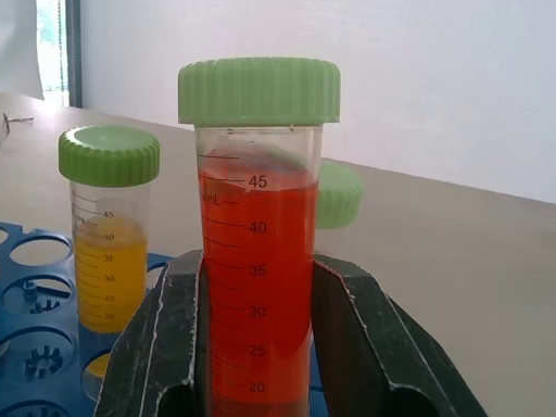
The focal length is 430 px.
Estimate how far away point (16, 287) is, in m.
0.190
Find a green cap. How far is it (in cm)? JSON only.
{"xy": [253, 90], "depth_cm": 7.5}
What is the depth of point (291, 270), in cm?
8.7
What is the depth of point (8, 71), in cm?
90.8
